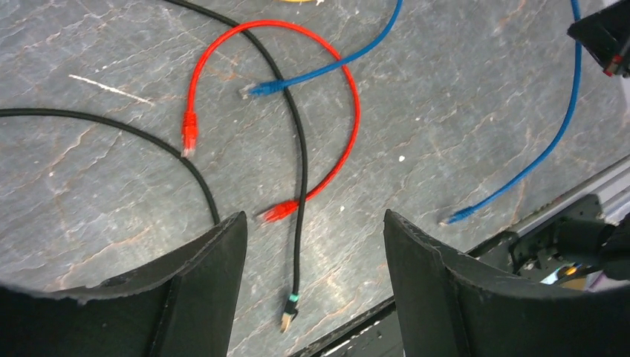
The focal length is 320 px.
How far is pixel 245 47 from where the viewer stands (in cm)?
32.9

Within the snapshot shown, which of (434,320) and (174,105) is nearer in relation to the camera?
(434,320)

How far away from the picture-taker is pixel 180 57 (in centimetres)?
30.8

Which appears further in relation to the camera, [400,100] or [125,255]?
[400,100]

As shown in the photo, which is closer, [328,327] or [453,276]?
[453,276]

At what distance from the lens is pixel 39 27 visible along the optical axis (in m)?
0.27

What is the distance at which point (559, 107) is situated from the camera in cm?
49.1

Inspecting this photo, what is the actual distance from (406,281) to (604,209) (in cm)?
60.2

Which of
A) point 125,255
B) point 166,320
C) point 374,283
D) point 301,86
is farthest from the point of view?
point 374,283

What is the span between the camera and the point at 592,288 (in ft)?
1.70

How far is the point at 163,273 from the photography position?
0.260 feet

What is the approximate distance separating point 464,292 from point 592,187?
0.61 meters

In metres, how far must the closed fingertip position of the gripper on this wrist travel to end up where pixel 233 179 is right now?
0.20

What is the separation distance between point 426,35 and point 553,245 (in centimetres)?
35.1

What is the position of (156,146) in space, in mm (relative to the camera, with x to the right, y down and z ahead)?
(-154, -32, 301)

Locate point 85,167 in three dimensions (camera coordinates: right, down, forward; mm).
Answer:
(-207, -11, 282)

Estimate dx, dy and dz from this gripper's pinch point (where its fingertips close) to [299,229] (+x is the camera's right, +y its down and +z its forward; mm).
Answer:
(-20, 33, 187)

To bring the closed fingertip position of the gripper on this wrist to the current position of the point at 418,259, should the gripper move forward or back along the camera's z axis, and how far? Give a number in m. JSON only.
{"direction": "back", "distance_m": 0.050}

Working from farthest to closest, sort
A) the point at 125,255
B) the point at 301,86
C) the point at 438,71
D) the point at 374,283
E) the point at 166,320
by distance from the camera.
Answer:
the point at 438,71 > the point at 374,283 > the point at 301,86 > the point at 125,255 > the point at 166,320

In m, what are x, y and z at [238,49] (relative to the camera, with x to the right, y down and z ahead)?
(-0.083, -0.133, 0.326)

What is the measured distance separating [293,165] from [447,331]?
0.28 m

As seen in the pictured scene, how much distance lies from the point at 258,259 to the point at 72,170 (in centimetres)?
18.6

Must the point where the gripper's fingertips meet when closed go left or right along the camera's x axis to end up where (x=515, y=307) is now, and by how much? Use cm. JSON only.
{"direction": "right", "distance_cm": 3.3}

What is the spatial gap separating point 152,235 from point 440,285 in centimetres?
28.9

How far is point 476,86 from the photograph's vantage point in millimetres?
434

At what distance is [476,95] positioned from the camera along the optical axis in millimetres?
434

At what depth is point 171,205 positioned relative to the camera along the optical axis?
12.02 inches
